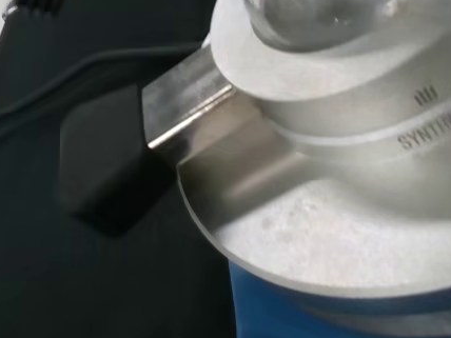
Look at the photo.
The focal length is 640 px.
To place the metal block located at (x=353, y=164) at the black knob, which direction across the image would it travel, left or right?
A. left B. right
A. left
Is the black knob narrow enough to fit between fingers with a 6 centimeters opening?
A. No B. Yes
B. Yes
